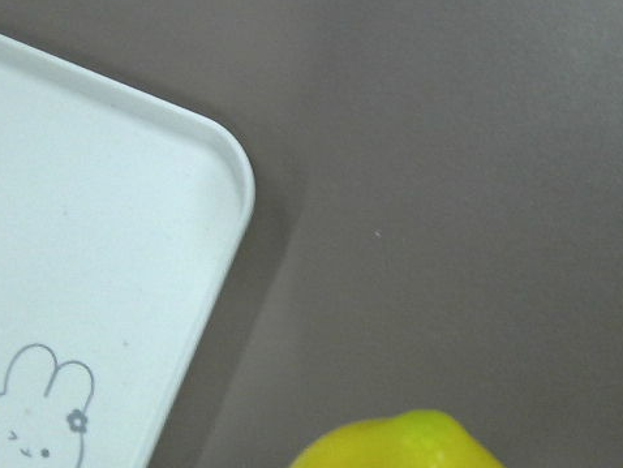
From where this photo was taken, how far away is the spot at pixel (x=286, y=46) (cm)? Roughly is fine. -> The depth is 27 cm.
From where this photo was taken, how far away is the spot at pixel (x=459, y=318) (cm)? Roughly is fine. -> The depth is 25 cm.
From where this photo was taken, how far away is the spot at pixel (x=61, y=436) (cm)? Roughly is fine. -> The depth is 28 cm.
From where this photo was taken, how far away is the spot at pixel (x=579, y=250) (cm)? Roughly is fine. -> The depth is 24 cm.
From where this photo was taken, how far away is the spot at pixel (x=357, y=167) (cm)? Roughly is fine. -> The depth is 26 cm.
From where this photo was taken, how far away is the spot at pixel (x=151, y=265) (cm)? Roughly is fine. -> The depth is 27 cm.
